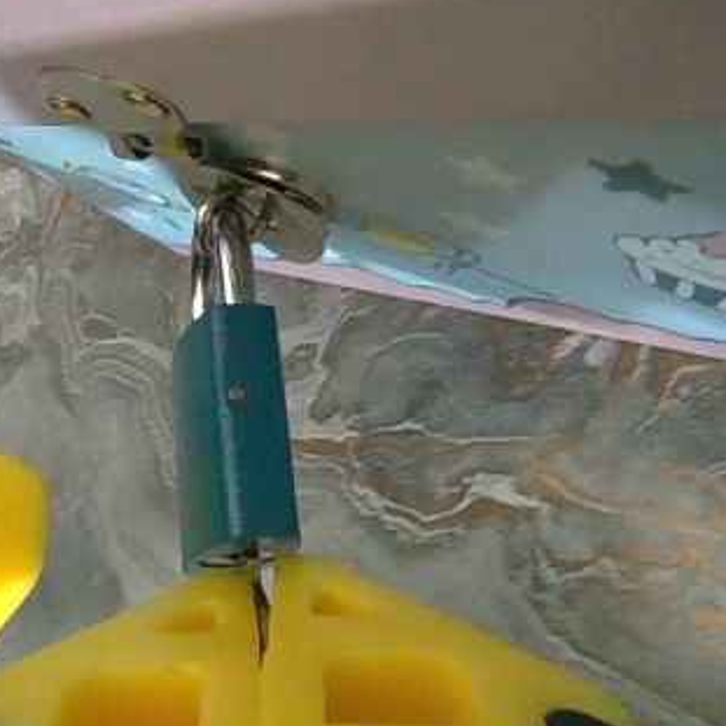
So how long's the padlock?
Roughly 3.9 cm
How far away from the viewer does the padlock sit?
Roughly 8.5 cm
